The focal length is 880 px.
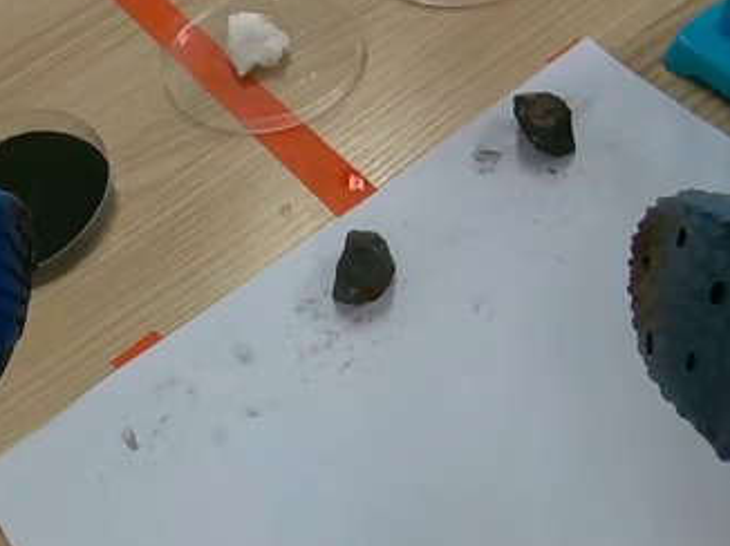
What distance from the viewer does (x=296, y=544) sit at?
27.5 cm

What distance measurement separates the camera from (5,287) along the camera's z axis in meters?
0.11

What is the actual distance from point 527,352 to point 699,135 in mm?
115

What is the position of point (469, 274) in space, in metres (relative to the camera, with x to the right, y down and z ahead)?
(0.036, 0.000, 0.323)

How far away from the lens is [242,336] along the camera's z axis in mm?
314

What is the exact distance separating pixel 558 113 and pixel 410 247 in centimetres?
7.5

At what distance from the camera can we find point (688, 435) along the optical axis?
28.8 centimetres

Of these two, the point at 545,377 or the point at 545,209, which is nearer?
the point at 545,377

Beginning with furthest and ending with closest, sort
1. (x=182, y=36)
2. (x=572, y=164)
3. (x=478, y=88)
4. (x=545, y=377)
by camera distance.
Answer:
1. (x=182, y=36)
2. (x=478, y=88)
3. (x=572, y=164)
4. (x=545, y=377)

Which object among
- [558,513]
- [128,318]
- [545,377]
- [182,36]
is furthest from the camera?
[182,36]

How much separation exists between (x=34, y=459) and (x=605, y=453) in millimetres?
187

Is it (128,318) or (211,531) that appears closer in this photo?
(211,531)

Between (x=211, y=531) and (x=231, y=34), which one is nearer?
(x=211, y=531)

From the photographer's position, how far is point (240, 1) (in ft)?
1.35

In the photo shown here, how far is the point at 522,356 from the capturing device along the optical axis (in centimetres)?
30.5

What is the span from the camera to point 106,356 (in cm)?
31.3

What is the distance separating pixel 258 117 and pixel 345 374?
4.97 inches

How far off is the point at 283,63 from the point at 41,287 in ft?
0.47

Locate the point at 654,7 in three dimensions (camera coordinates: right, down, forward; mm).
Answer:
(123, -114, 389)

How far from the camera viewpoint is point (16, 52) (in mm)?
404

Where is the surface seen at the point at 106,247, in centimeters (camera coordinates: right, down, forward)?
(-10.2, -1.0, 33.9)

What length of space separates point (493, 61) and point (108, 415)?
0.705 ft

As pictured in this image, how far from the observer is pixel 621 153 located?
347mm
